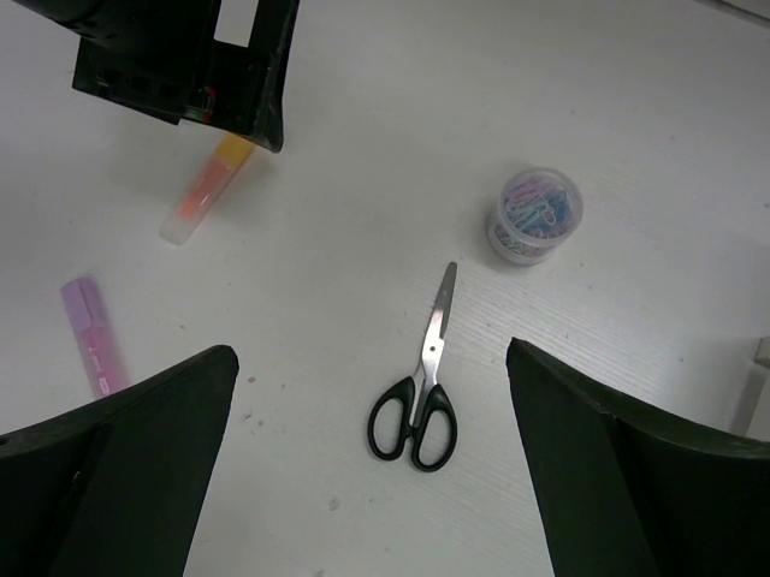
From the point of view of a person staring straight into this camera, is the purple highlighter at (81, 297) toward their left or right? right
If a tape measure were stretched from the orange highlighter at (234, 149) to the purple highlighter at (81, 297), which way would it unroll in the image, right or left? left
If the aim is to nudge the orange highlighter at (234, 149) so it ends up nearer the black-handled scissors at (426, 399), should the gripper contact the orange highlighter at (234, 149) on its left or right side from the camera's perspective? left
